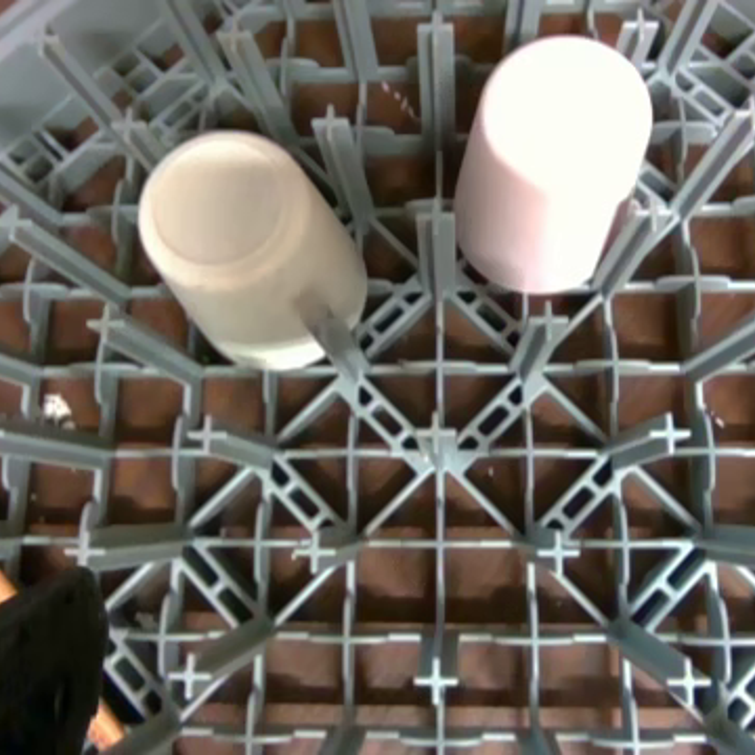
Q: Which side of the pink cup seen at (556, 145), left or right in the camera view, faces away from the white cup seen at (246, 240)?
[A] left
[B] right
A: B
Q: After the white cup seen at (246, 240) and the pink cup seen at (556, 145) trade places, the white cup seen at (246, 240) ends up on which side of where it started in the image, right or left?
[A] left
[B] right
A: B
